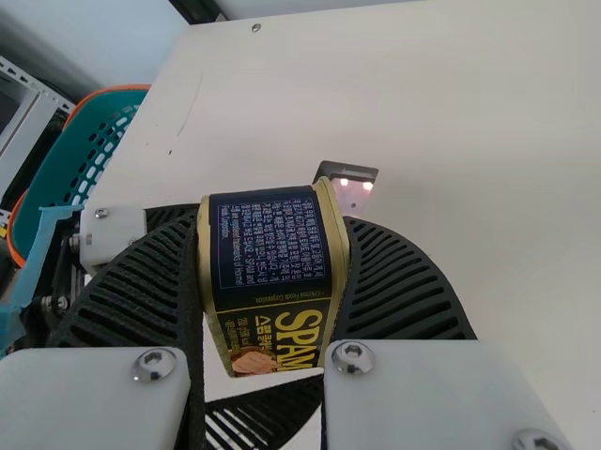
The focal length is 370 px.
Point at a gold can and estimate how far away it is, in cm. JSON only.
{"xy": [274, 244], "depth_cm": 11.1}
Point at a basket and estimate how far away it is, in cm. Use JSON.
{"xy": [71, 169], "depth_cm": 76.9}
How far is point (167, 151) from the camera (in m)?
0.488
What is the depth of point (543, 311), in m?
0.238
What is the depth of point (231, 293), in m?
0.106
